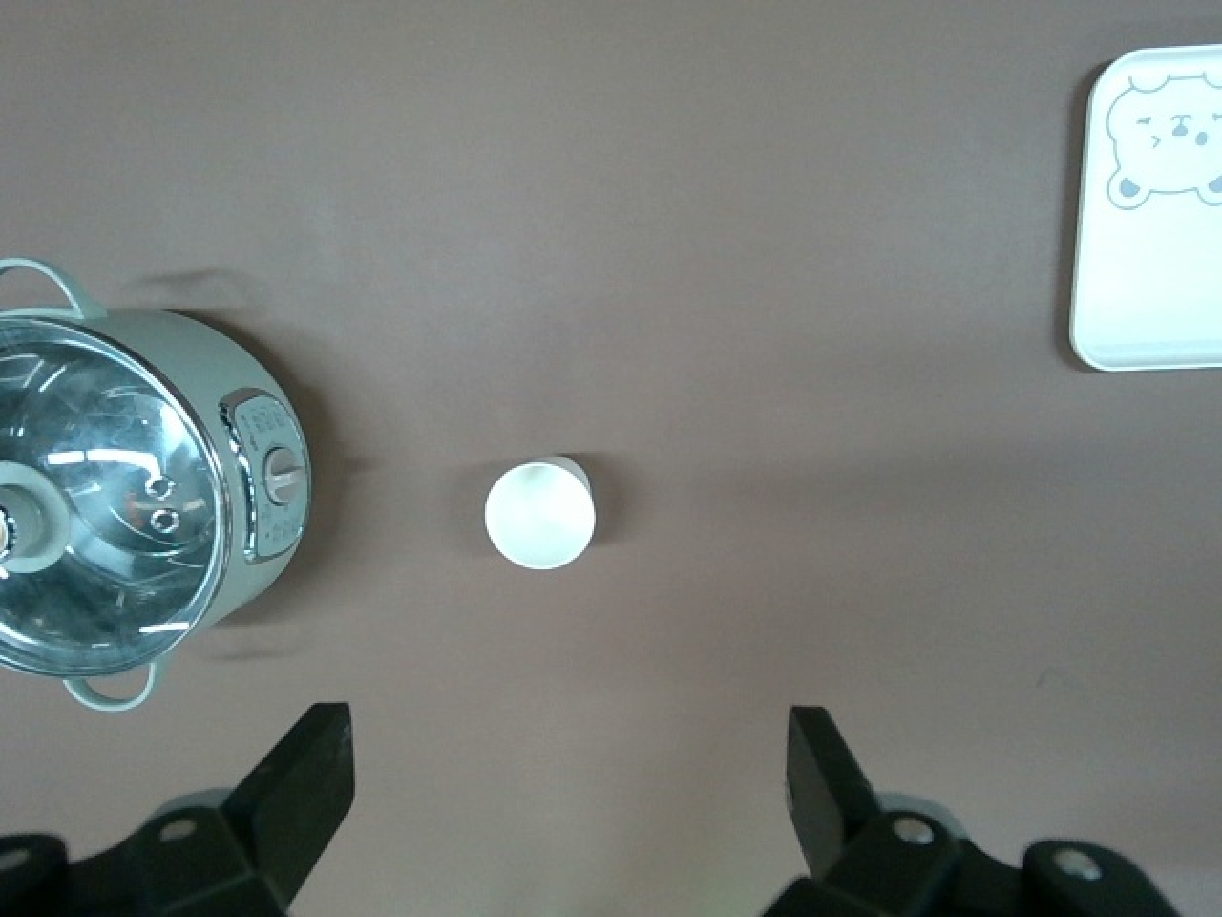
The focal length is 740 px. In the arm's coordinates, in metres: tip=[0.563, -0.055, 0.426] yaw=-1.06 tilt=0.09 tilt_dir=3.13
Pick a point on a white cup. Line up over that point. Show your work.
White cup: pixel (541, 505)
Where the gripper would land: (628, 454)
Offset right in the picture ~ -0.058 m
Offset up in the picture ~ -0.021 m
Picture right, in the arm's axes = (cos(yaw), sin(yaw)) = (cos(-1.06), sin(-1.06)) = (0.489, -0.872)
Picture up, in the arm's axes = (-sin(yaw), cos(yaw)) = (0.872, 0.489)
Move = offset right * picture right + offset up * picture up = -0.058 * (0.489, -0.872) + (-0.021) * (0.872, 0.489) = (-0.047, 0.040) m
New position = tip + move = (0.563, -0.055) + (-0.047, 0.040) = (0.516, -0.015) m
Length of the move = sqrt((-0.047)**2 + 0.040**2) = 0.062 m
Lined up before the move (within 0.02 m)? 0.062 >= 0.02, so no
